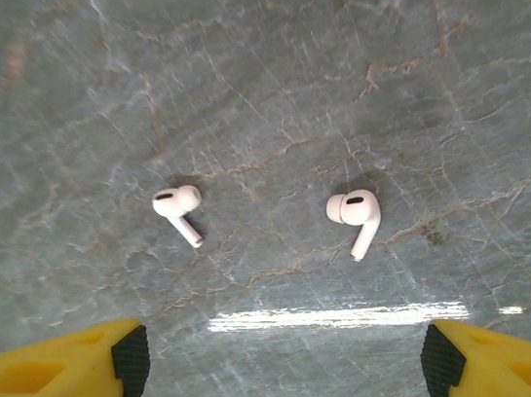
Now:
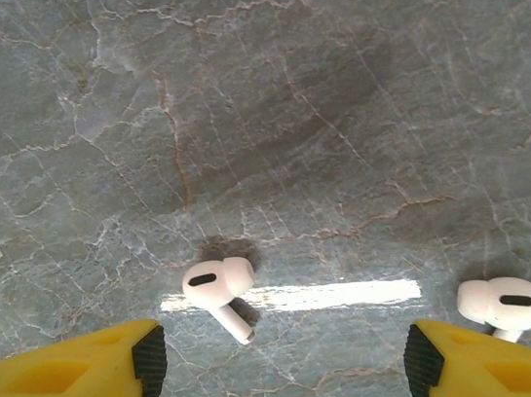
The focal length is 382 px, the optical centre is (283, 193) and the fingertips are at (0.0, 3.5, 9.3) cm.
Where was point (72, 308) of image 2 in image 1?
[95, 230]
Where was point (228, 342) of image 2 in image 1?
[189, 252]
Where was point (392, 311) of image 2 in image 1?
[291, 223]
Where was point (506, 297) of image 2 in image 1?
[349, 199]
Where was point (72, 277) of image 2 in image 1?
[95, 208]
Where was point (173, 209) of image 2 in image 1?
[152, 157]
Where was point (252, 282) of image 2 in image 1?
[200, 204]
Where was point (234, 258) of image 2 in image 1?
[187, 186]
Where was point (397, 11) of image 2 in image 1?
[270, 20]
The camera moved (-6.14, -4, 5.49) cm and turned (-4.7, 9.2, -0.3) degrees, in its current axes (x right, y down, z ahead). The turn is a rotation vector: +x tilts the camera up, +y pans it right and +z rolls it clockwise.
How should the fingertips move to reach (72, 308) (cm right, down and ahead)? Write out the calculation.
In image 1: (95, 230)
Lens distortion: small
With the camera's turn undone = (95, 230) rotated by (4.7, -9.2, 0.3) degrees = (13, 199)
Parallax in y = 199 - 308 = -109 px
Pixels from centre = 199 - 193 = 6 px
Depth = (focal length · move down - pixels from centre · move ahead) / parallax = (382 · (-4) - 6 · 5.49) / (-109) = (-1528 - 32.94) / (-109) = -1560.94 / (-109) = 14.3 cm
Right of the camera = (x - centre x) · depth / focal length = (72 - 283) · 14.3 / 382 = -7.9 cm
Down from the camera = (y - centre y) · depth / focal length = (308 - 193) · 14.3 / 382 = 4.3 cm
Offset = (right, down, depth) - fingertips = (-7.9, 4.3, 14.3) - (0.0, 3.5, 9.3) = (-7.9, 0.8, 5.0) cm
Between the fingers? no
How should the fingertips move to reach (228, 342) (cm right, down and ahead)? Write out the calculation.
In image 1: (189, 252)
Lens distortion: small
With the camera's turn undone = (189, 252) rotated by (4.7, -9.2, 0.3) degrees = (122, 222)
Parallax in y = 222 - 342 = -120 px
Pixels from centre = 222 - 193 = 29 px
Depth = (focal length · move down - pixels from centre · move ahead) / parallax = (382 · (-4) - 29 · 5.49) / (-120) = (-1528 - 159.21) / (-120) = -1687.21 / (-120) = 14.1 cm
Right of the camera = (x - centre x) · depth / focal length = (228 - 283) · 14.1 / 382 = -2.0 cm
Down from the camera = (y - centre y) · depth / focal length = (342 - 193) · 14.1 / 382 = 5.5 cm
Offset = (right, down, depth) - fingertips = (-2.0, 5.5, 14.1) - (0.0, 3.5, 9.3) = (-2.0, 2.0, 4.8) cm
Between the fingers? no
